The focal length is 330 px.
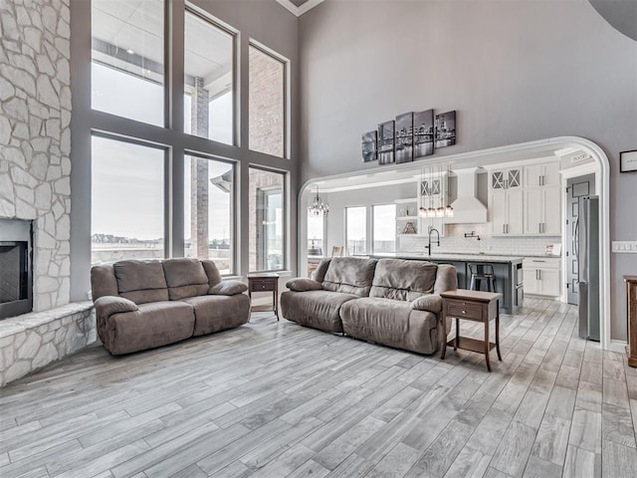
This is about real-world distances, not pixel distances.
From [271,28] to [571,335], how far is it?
22.8ft

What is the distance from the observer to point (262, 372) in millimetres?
3037

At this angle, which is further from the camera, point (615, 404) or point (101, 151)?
point (101, 151)

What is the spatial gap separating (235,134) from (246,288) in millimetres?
2800

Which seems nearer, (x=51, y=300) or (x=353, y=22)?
(x=51, y=300)

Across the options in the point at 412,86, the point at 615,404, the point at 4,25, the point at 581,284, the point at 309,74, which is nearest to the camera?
the point at 615,404

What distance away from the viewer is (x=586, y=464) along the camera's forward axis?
5.96 feet

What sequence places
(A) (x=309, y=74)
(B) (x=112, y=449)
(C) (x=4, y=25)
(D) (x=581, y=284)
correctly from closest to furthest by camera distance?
(B) (x=112, y=449)
(C) (x=4, y=25)
(D) (x=581, y=284)
(A) (x=309, y=74)

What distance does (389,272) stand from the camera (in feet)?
14.4

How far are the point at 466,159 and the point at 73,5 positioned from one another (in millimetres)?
5360

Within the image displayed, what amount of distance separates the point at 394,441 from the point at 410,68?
5.18 meters

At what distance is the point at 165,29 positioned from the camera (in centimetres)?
491

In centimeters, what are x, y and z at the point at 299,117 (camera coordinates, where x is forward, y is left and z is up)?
(681, 40, 249)

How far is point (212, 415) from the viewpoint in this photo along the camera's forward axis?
2.32 metres

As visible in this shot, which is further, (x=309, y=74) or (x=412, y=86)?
(x=309, y=74)

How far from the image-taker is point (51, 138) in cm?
370

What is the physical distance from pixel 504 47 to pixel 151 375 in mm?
5616

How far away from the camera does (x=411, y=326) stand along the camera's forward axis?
346 cm

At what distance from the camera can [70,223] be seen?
3.93 meters

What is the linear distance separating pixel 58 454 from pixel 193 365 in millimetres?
1335

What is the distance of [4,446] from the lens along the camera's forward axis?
1.98 meters

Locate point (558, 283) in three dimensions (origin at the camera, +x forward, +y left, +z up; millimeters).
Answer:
(6758, -4872, -898)

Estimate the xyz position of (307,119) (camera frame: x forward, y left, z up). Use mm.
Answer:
(6680, 229, 2403)
